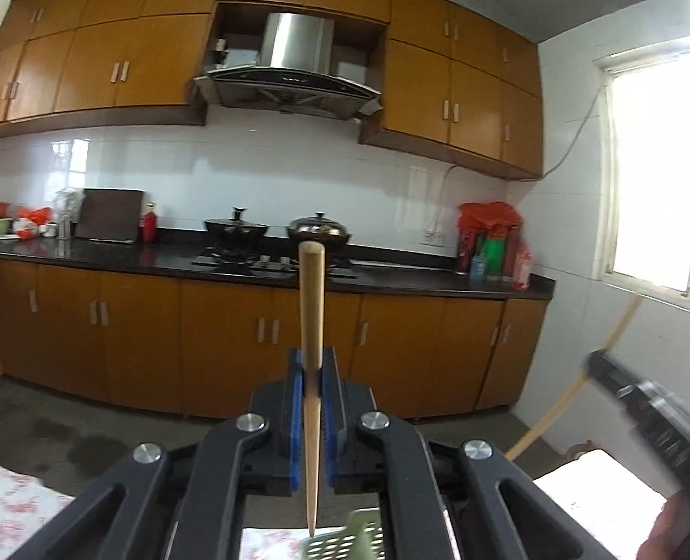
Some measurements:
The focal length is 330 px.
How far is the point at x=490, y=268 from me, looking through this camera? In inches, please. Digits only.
76.8
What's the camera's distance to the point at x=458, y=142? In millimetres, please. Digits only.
1609
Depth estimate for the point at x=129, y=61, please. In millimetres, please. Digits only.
1114
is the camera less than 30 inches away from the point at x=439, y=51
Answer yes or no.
No.
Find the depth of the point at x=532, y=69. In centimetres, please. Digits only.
163.9
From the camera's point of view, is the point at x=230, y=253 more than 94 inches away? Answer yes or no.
No.
